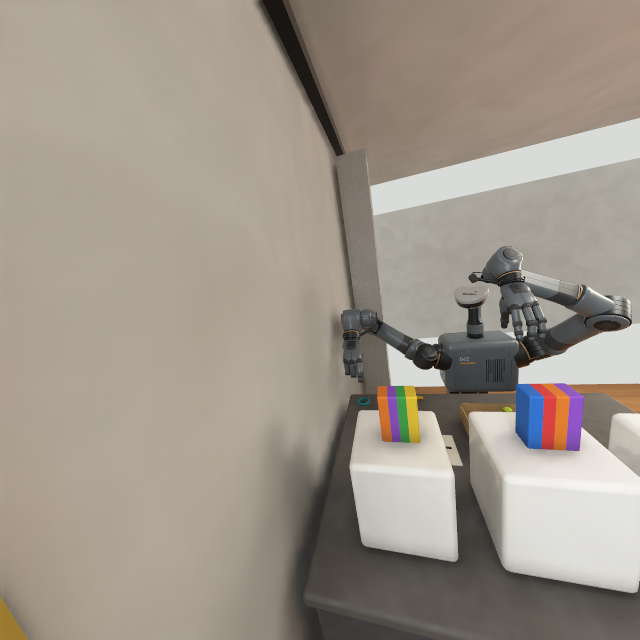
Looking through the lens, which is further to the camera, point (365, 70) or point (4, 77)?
point (365, 70)

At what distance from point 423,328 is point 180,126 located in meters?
5.436

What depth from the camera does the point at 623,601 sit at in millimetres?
322

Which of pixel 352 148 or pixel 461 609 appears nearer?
pixel 461 609

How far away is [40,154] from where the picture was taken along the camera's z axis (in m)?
0.157

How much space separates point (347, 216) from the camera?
1272mm

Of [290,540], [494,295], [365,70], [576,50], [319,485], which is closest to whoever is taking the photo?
[290,540]

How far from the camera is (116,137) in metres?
0.204

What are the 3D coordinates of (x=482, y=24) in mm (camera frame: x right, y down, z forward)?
(636, -1156, 926)

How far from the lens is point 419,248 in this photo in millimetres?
4761

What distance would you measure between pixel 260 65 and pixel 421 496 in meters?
0.870

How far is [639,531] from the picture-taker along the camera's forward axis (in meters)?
0.300

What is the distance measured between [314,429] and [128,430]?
472 mm

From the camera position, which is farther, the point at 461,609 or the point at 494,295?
the point at 494,295

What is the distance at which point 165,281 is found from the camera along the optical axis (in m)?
0.236

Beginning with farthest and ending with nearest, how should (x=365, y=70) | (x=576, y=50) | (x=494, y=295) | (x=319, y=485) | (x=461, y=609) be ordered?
(x=494, y=295), (x=576, y=50), (x=365, y=70), (x=319, y=485), (x=461, y=609)

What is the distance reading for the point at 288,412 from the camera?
1.540ft

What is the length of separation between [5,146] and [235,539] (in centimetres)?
41.6

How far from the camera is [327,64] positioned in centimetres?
99.1

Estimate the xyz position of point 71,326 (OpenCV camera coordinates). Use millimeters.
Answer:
(-172, 4, 163)

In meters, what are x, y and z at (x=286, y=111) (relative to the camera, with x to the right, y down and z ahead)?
(-0.089, -0.553, 0.628)

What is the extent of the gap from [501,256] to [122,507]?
937 mm

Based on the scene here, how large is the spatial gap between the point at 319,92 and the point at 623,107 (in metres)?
2.701
